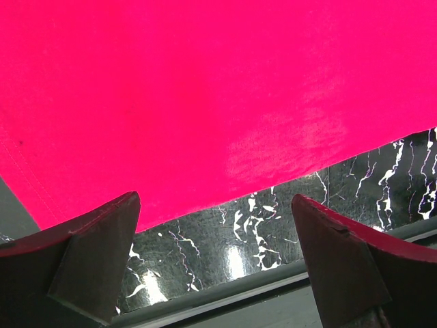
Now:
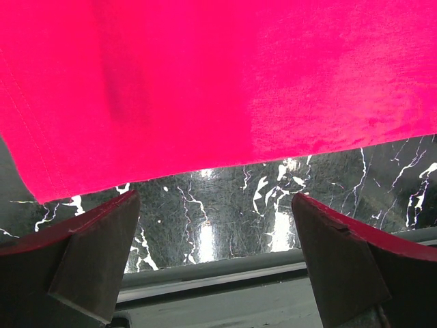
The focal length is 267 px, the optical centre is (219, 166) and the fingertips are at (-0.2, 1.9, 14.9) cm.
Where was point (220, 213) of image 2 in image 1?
[209, 246]
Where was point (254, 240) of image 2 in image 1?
[244, 263]
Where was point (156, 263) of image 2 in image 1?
[165, 295]
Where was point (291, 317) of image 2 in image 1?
[297, 326]
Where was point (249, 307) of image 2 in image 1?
[256, 322]
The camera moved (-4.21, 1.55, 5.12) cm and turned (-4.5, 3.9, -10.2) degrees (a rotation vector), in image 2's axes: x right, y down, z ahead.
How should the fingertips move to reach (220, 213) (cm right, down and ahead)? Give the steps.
Match in image 1: (209, 246)
Lens distortion: small
Corrected for the turn = (209, 246) rotated by (4.5, -3.9, 10.2) degrees = (179, 220)
Parallax in x = 179 − 220 = -41 px
Pixels from centre = 179 − 219 = -40 px
Depth = (focal length × move right − pixels from centre × move ahead) ÷ parallax = (267 × (-4.21) − (-40) × 5.12) ÷ (-41) = (-1124.07 − (-204.8)) ÷ (-41) = -919.27 ÷ (-41) = 22.4 cm
Right of the camera = (x − centre x) × depth ÷ focal length = (220 − 219) × 22.4 ÷ 267 = 0.1 cm
Down from the camera = (y − centre y) × depth ÷ focal length = (213 − 166) × 22.4 ÷ 267 = 3.9 cm
Offset = (right, down, depth) − fingertips = (0.1, 3.9, 22.4) − (-0.2, 1.9, 14.9) = (0.3, 2.0, 7.5) cm
Would closing now pinch that exact spot? no
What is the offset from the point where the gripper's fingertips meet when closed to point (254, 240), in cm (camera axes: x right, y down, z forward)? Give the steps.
Match in image 1: (244, 263)
Lens distortion: small
Corrected for the turn = (244, 263) rotated by (4.5, -3.9, 10.2) degrees = (210, 241)
Parallax in x = 210 − 254 = -44 px
Pixels from centre = 210 − 219 = -9 px
Depth = (focal length × move right − pixels from centre × move ahead) ÷ parallax = (267 × (-4.21) − (-9) × 5.12) ÷ (-44) = (-1124.07 − (-46.08)) ÷ (-44) = -1077.99 ÷ (-44) = 24.5 cm
Right of the camera = (x − centre x) × depth ÷ focal length = (254 − 219) × 24.5 ÷ 267 = 3.2 cm
Down from the camera = (y − centre y) × depth ÷ focal length = (240 − 166) × 24.5 ÷ 267 = 6.8 cm
Offset = (right, down, depth) − fingertips = (3.2, 6.8, 24.5) − (-0.2, 1.9, 14.9) = (3.4, 4.9, 9.6) cm
Would closing now pinch that exact spot? no
